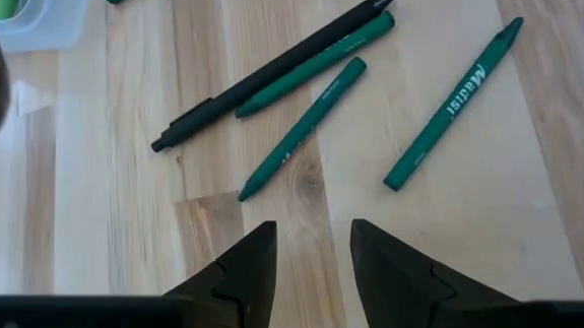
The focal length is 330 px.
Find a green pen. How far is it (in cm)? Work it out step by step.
Location: (497, 50)
Edges: (390, 186), (521, 18)
Size in pixels = √((521 − 390)² + (186 − 18)²) = 213 px
Actual size ≈ 8.8 cm
Distance = focal length × actual size ÷ size in pixels = 330 × 8.8 ÷ 213 = 13.6 cm
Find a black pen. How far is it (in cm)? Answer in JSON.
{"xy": [203, 115], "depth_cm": 17.4}
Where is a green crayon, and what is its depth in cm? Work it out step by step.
Location: (372, 31)
Edges: (237, 115), (392, 18)
Size in pixels = √((392 − 237)² + (115 − 18)²) = 183 px
Actual size ≈ 8.7 cm
Distance = focal length × actual size ÷ size in pixels = 330 × 8.7 ÷ 183 = 15.7 cm
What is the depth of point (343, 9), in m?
0.165
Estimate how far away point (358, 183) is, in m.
0.149
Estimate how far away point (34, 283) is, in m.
0.201
